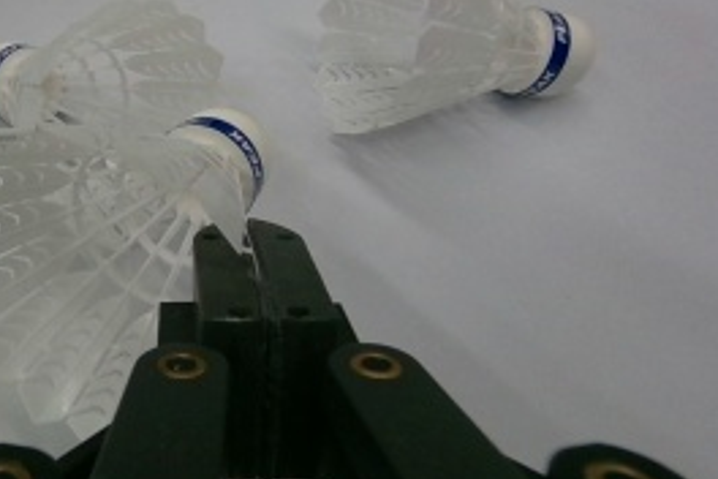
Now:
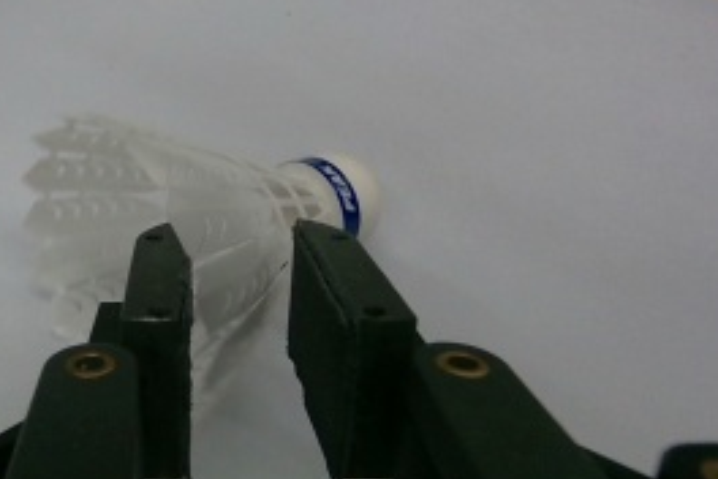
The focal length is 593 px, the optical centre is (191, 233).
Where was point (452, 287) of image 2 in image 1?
[640, 136]
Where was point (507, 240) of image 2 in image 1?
[706, 118]
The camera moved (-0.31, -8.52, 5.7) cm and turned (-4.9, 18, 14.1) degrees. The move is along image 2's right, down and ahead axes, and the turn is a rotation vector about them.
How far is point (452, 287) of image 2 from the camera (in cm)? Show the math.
In image 1: (640, 136)
Lens distortion: small
Without the rotation = (640, 136) rotated by (4.9, -18, -14.1) degrees = (369, 30)
Shift in y = 30 - 287 = -257 px
Pixels from centre = 30 - 233 = -203 px
Depth = (focal length · move down - pixels from centre · move ahead) / shift = (593 · (-8.52) - (-203) · 5.7) / (-257) = (-5052.36 - (-1157.1)) / (-257) = -3895.26 / (-257) = 15.2 cm
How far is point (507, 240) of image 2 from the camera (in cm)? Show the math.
In image 1: (706, 118)
Lens distortion: small
Without the rotation = (706, 118) rotated by (4.9, -18, -14.1) degrees = (412, 6)
Shift in y = 6 - 240 = -234 px
Pixels from centre = 6 - 233 = -227 px
Depth = (focal length · move down - pixels from centre · move ahead) / shift = (593 · (-8.52) - (-227) · 5.7) / (-234) = (-5052.36 - (-1293.9)) / (-234) = -3758.46 / (-234) = 16.1 cm
